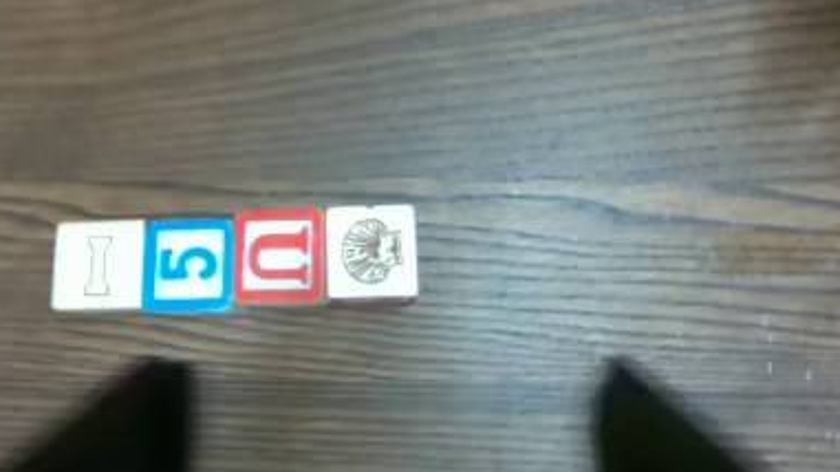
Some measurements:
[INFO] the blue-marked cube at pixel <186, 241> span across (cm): 2.9
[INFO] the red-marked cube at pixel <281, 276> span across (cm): 2.8
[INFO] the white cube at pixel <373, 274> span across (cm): 2.9
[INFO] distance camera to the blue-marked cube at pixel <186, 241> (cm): 23.8
